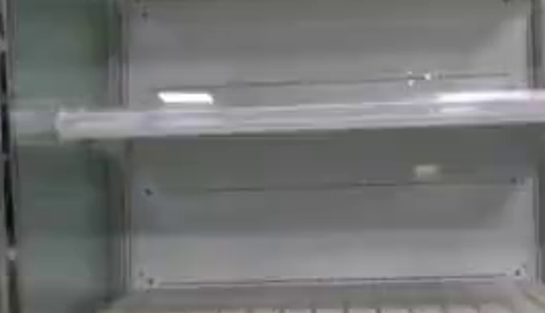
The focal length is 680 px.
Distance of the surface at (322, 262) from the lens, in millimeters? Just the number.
1459
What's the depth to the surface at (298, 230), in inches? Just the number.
57.6
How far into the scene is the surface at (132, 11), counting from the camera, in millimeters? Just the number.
1538
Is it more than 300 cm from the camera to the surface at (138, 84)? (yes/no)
No.
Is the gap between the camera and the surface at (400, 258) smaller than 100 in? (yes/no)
Yes.
